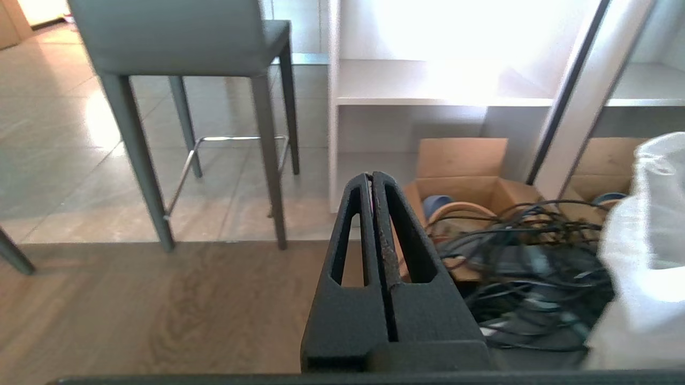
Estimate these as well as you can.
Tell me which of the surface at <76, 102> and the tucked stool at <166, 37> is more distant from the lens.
The surface at <76, 102>
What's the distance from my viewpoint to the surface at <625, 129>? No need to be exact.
42 inches
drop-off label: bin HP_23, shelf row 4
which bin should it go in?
bin HP_23
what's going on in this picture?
a black gripper points into a room with a grey stool on a tiled floor, next to white shelving, an open cardboard box, a heap of dark cables and a white bag.
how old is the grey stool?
can't tell from a photo
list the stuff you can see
a grey stool, white shelves, a cardboard box, a pile of cables, a white bag and a black gripper.
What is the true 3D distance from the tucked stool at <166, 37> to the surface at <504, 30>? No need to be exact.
37 inches
